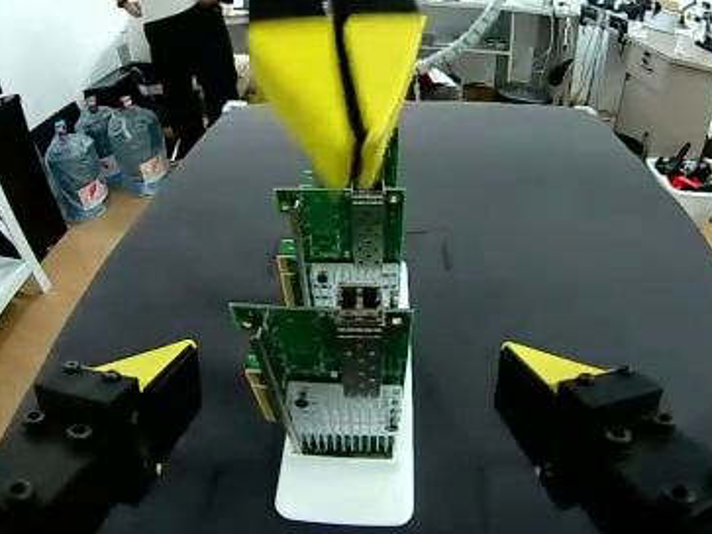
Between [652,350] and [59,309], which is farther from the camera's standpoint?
[59,309]

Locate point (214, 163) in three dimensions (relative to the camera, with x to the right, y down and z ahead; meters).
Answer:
(-0.197, -0.139, 0.538)

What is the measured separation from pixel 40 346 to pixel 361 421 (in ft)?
4.905

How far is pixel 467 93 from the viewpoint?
2.696 metres

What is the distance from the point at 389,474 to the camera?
23.3cm

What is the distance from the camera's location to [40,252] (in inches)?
57.94

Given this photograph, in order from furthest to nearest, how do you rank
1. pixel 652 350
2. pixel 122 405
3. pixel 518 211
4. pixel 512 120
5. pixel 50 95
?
pixel 50 95
pixel 512 120
pixel 518 211
pixel 652 350
pixel 122 405

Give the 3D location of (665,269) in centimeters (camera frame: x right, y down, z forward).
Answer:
(32.4, 1.8, 34.6)

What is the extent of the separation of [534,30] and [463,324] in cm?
278.8

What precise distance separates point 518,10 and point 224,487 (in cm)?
267.4

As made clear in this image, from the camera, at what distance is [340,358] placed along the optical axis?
145 millimetres

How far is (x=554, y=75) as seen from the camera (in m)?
1.571

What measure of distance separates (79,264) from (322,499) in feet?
5.554

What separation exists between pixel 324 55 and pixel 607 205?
465 mm

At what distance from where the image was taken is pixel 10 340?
1141 millimetres

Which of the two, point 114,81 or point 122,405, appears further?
point 114,81

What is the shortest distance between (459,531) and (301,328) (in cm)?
16.9

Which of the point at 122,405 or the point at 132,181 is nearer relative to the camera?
the point at 122,405

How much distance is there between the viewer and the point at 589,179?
477mm

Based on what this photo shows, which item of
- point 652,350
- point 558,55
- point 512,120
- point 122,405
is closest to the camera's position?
point 122,405

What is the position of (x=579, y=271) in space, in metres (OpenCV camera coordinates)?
(0.214, 0.012, 0.357)

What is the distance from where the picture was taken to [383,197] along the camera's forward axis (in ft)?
0.631

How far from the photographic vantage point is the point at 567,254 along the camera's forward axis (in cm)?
37.7
